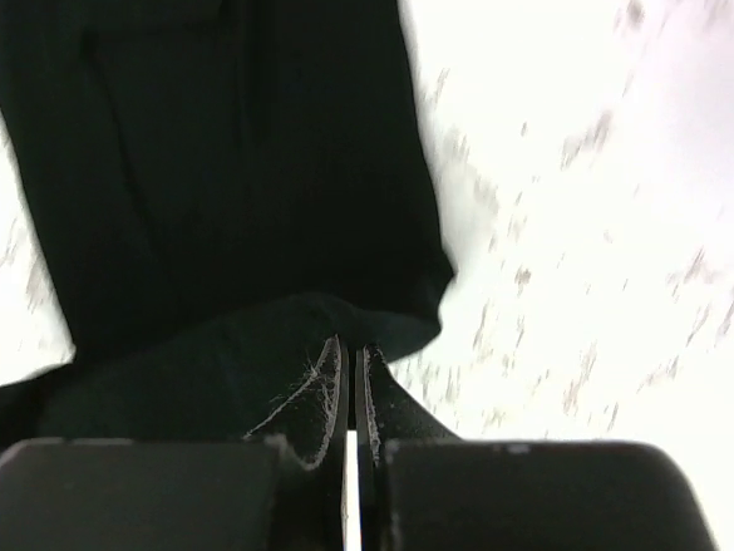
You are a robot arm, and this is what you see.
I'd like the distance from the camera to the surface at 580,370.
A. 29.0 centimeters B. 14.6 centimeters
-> A.
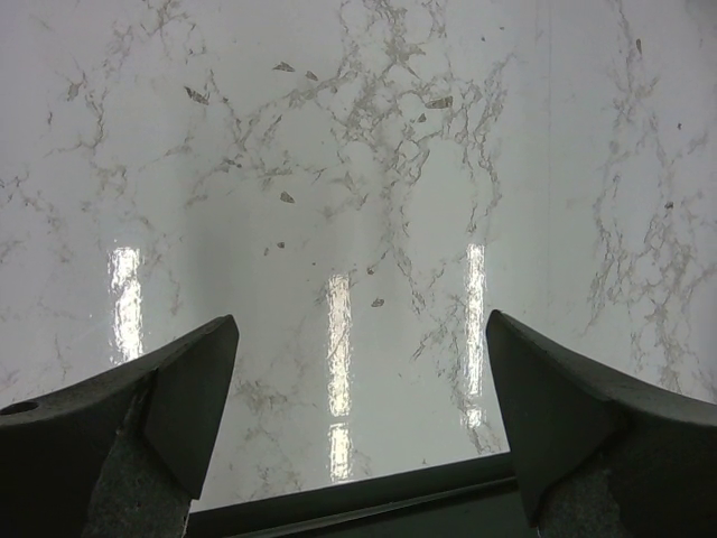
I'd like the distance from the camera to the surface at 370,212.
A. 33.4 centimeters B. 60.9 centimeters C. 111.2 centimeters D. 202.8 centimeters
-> A.
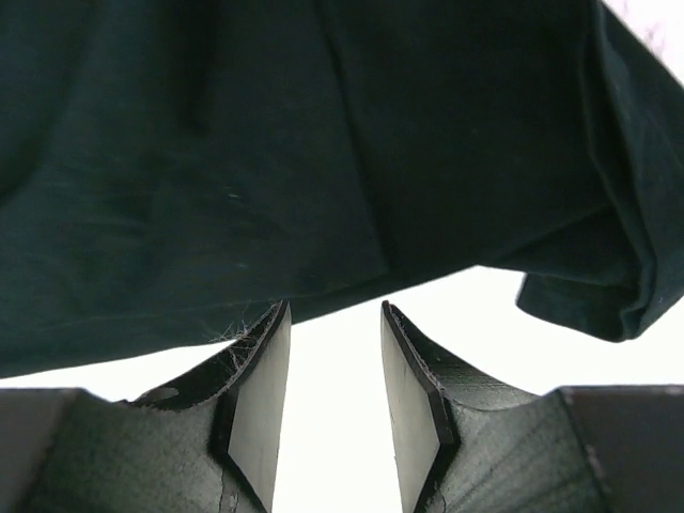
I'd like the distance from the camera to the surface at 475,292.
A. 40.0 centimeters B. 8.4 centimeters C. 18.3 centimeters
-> C.
